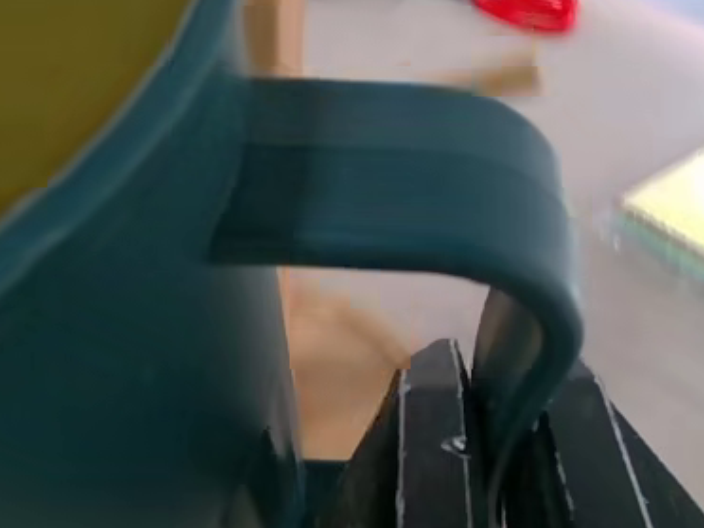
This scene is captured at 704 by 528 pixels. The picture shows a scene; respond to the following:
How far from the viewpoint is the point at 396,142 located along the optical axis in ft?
0.203

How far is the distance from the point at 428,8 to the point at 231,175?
493 mm

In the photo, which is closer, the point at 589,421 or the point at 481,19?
the point at 589,421

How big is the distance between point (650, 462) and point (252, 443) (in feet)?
0.128

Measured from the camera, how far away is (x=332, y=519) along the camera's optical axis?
6.4 centimetres

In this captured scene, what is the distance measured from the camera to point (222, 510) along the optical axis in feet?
0.260

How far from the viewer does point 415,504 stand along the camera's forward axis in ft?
0.204

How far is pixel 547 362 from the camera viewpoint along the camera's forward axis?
0.205ft

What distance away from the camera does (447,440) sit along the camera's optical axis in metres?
0.069

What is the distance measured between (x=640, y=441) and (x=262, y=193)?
4.2 cm

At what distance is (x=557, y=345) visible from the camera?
6.1 centimetres

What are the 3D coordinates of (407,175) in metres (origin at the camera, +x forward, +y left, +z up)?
(0.060, -0.005, 0.007)

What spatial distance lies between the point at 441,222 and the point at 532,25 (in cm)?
49.0

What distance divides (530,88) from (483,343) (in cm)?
40.4

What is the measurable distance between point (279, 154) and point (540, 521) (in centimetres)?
3.9

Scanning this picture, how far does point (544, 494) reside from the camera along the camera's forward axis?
0.213 feet

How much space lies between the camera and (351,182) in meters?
0.059

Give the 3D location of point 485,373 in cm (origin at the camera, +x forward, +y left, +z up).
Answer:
(7.5, -1.4, -1.1)

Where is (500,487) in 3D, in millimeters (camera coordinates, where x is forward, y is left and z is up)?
(75, -15, -23)
